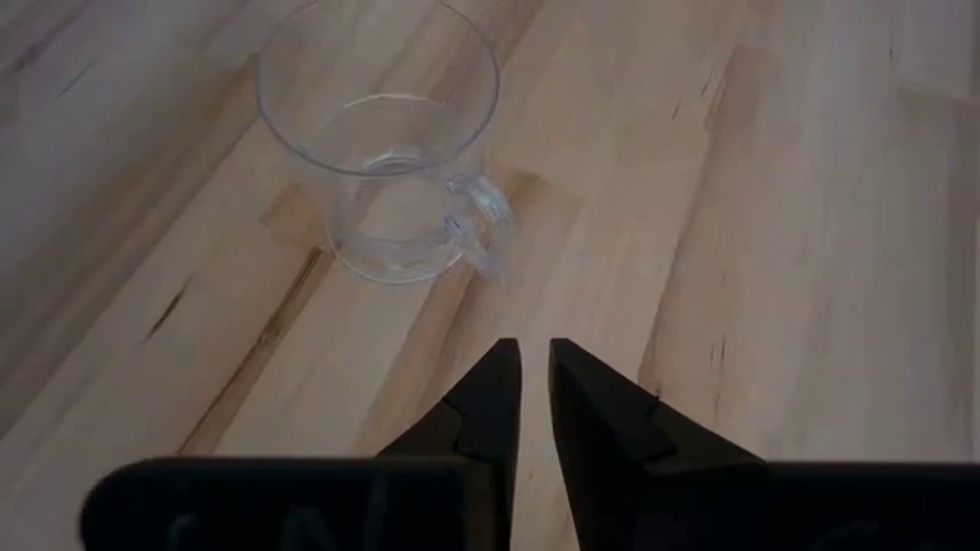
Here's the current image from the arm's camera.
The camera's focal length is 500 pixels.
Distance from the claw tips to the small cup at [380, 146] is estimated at 16.4 centimetres.
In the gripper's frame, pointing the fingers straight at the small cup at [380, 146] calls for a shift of 6.4 centimetres to the left and 3.5 centimetres up.
